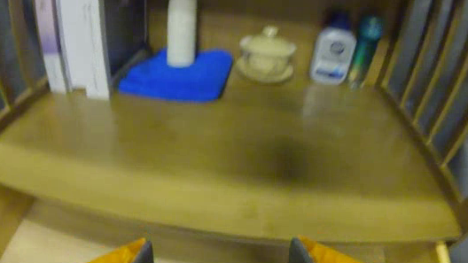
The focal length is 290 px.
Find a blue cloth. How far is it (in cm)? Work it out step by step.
Position in the image: (178, 77)
Edge pixels: (124, 76), (228, 76)
Size in the image = 228 - 124 = 104 px
Actual size ≈ 14.3 cm
Depth = focal length × actual size / size in the image = 290 × 14.3 / 104 = 39.9 cm
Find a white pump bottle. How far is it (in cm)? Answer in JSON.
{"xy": [182, 17], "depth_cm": 38.6}
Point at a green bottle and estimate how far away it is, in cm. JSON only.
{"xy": [365, 41], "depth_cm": 39.7}
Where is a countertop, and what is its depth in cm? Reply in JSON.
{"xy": [227, 155], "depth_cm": 27.7}
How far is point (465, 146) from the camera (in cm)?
24.4
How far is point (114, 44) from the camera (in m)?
0.34
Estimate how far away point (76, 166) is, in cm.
24.5
